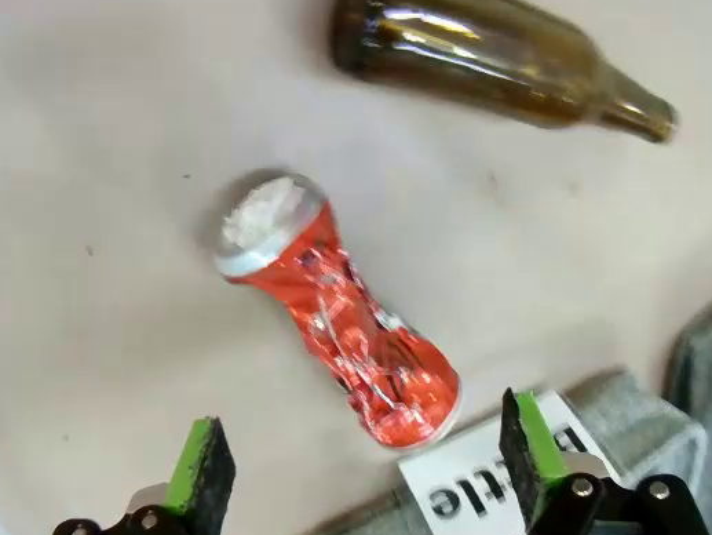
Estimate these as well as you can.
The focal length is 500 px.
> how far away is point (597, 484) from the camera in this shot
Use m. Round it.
Roughly 0.09m.
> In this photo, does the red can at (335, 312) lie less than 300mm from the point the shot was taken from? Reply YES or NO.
YES.
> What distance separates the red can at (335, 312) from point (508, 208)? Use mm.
Roughly 120mm.
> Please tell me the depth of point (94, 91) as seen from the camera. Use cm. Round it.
Roughly 17cm.
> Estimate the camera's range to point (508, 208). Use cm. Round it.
Roughly 25cm.
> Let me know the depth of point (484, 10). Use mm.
Roughly 170mm.
